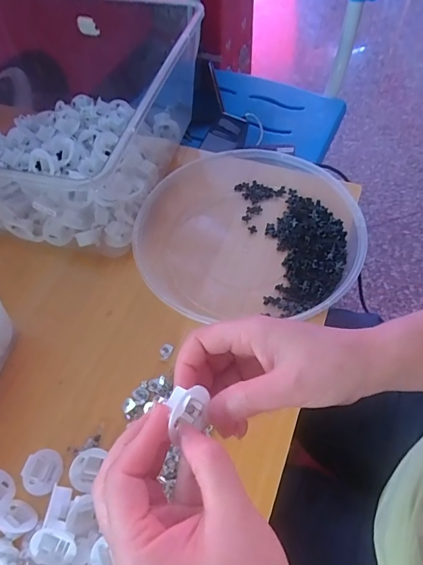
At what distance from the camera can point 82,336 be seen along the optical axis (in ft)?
1.351

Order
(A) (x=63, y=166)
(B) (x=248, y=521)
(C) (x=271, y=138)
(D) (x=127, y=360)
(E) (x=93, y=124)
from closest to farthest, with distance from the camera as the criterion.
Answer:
(B) (x=248, y=521) → (D) (x=127, y=360) → (A) (x=63, y=166) → (E) (x=93, y=124) → (C) (x=271, y=138)

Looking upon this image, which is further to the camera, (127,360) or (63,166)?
(63,166)

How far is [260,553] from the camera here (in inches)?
6.86

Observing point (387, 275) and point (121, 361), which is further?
point (387, 275)

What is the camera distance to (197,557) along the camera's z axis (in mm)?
170

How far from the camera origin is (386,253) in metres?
1.098

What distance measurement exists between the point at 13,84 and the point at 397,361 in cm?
86.5

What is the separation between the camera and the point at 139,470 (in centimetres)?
18.9

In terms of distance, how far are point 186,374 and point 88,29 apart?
0.575 meters

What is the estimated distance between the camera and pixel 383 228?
1154 mm

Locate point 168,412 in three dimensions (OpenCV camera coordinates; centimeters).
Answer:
(-2.4, 7.1, 21.3)

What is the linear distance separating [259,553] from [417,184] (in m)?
1.402

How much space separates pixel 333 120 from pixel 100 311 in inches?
23.32

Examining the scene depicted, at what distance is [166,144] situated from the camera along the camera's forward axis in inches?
20.68

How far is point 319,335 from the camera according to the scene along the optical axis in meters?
0.236

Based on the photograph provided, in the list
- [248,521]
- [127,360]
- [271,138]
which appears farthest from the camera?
[271,138]

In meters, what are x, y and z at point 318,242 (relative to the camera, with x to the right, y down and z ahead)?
(0.114, -0.043, 0.417)

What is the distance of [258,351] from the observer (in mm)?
238

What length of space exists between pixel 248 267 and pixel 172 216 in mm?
115

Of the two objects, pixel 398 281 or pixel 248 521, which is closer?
pixel 248 521

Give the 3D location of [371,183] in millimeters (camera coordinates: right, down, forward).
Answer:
(530, -329, 1288)

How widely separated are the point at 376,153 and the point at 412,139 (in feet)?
0.736
